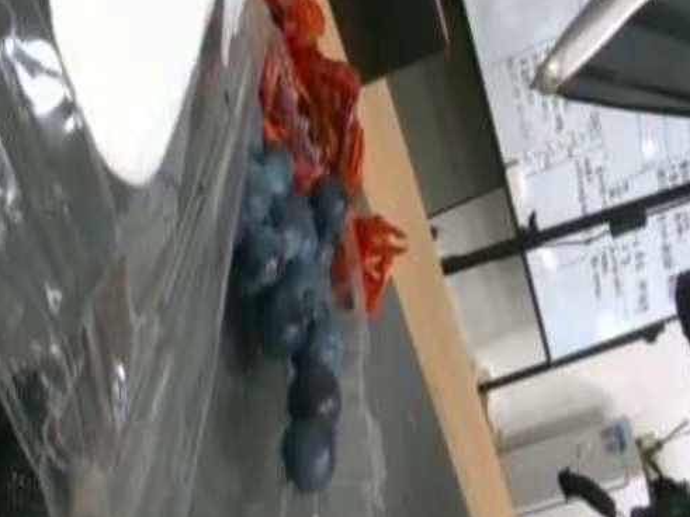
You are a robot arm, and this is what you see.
- How far away from the viewer does the surface at column 612, row 158 sit, in cm?
- 247 centimetres, roughly.
- hey which is further back, the surface at column 659, row 323 or the berries located at column 291, row 312
- The surface at column 659, row 323 is deeper.
- What distance separates the surface at column 589, row 424 from the camera, in cm?
- Approximately 303 centimetres.
